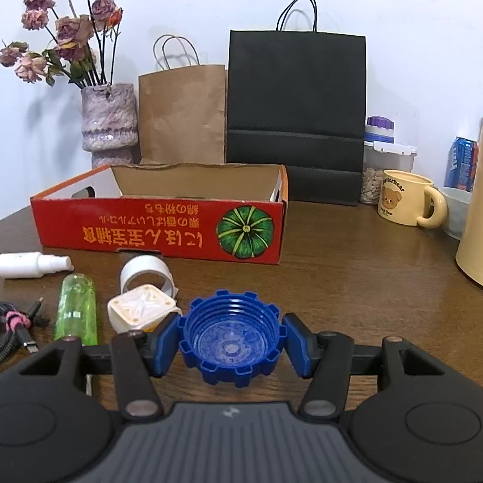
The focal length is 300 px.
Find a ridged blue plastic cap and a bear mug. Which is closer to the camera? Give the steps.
Ridged blue plastic cap: at (232, 337), depth ≈ 13.5 cm
Bear mug: at (406, 193), depth ≈ 42.9 cm
Compare the depths: 13.5 < 42.9
Answer: ridged blue plastic cap
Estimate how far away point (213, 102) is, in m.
0.566
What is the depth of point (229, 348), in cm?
13.0
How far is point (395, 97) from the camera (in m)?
0.531
